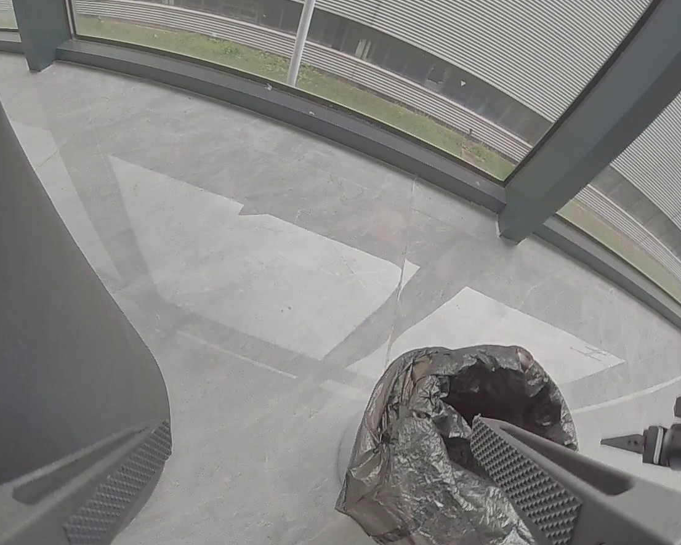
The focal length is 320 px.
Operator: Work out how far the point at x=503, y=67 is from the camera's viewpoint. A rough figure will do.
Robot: 572 millimeters
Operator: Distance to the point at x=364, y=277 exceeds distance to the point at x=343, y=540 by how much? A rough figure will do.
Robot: 219 millimeters
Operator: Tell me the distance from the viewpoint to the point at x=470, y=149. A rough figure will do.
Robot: 767 millimeters
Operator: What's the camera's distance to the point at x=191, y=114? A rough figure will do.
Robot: 649 millimeters
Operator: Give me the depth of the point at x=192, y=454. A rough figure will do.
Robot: 359 millimeters
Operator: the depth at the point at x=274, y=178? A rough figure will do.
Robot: 629 millimeters
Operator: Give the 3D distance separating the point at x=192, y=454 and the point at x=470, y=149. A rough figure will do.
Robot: 875 millimeters
